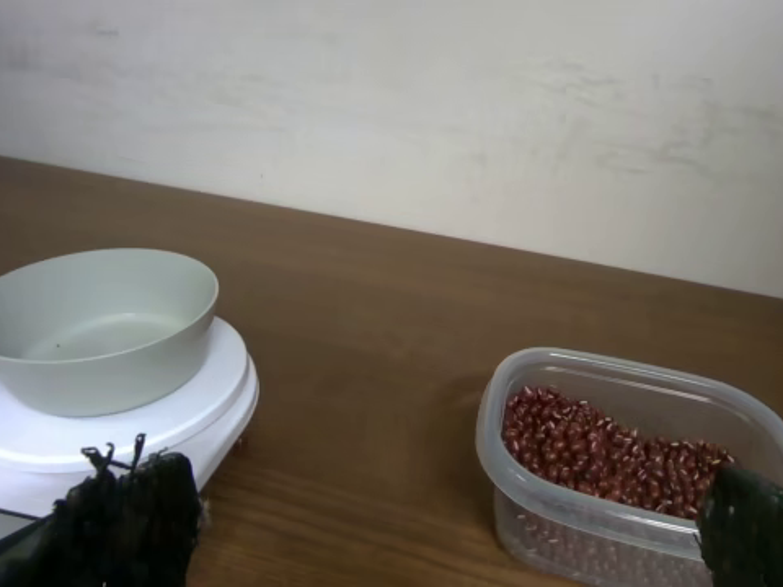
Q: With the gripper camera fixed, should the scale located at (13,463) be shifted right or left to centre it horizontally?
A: right
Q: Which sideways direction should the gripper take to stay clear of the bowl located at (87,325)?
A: right
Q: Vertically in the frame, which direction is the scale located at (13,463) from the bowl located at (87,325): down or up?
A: down
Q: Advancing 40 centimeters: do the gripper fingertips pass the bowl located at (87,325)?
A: Yes.
